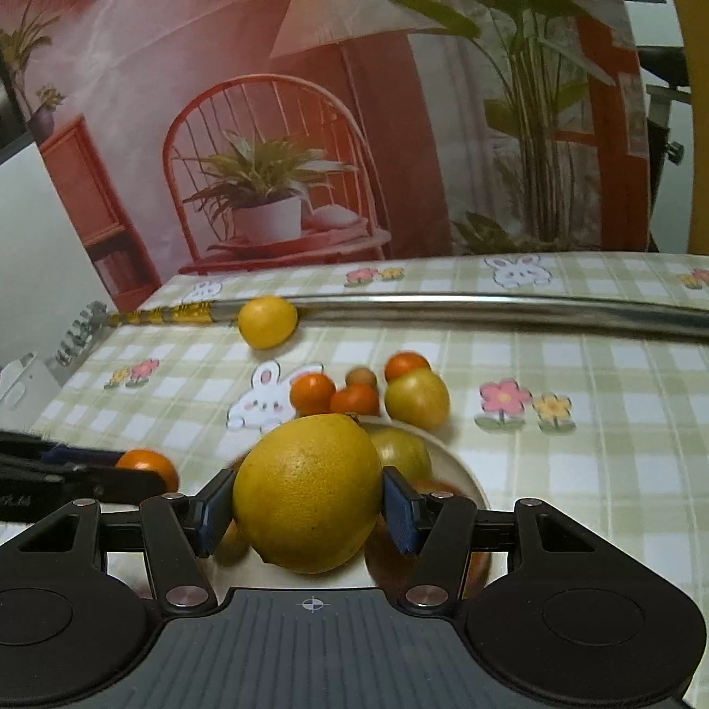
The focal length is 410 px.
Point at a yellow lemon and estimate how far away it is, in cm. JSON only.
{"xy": [306, 491], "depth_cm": 11.7}
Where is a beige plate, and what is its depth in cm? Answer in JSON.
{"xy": [246, 574], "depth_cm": 24.4}
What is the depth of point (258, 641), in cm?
4.9
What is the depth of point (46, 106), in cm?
63.1
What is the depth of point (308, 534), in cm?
11.4
